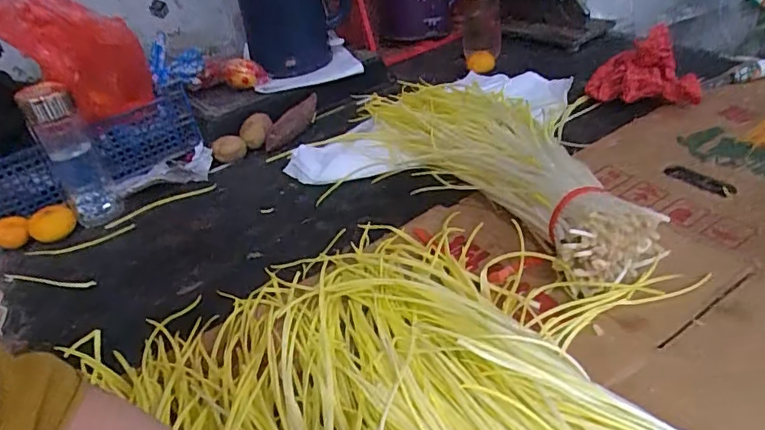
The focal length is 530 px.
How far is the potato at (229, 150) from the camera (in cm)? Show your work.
Edge pixels: (211, 149), (247, 149)
Real size ≈ 5.8 cm
Apparent size = 247 − 211 = 36 px
Distance from the camera = focal length × real size ÷ apparent size = 530 × 5.8 ÷ 36 = 85.4 cm
